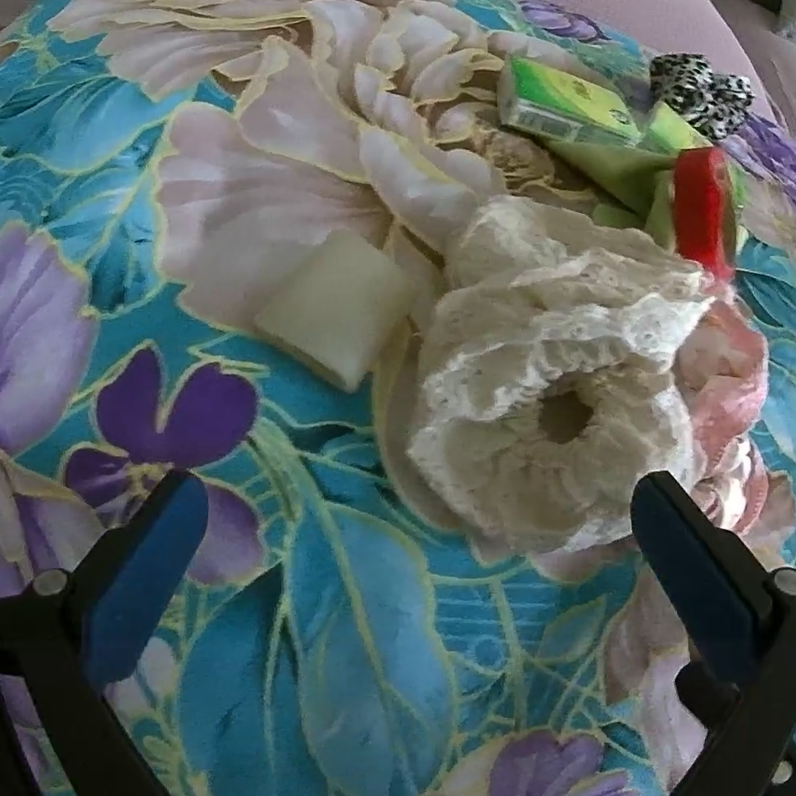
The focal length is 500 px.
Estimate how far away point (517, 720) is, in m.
0.114
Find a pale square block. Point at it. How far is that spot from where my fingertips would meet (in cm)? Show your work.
Where the fingertips would meet: pixel (414, 463), depth ≈ 13.1 cm
Pale square block: pixel (340, 300), depth ≈ 15.0 cm
Ahead = object depth - fingertip depth = 15.0 - 13.1 = 1.9 cm
Right of the fingertips ≈ -2.2 cm
Down from the fingertips ≈ -4.4 cm
Straight-line distance = √(ahead² + right² + down²) = √(1.9² + (-2.2)² + (-4.4)²) = 5.3 cm
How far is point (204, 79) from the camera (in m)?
0.189
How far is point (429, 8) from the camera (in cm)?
25.8
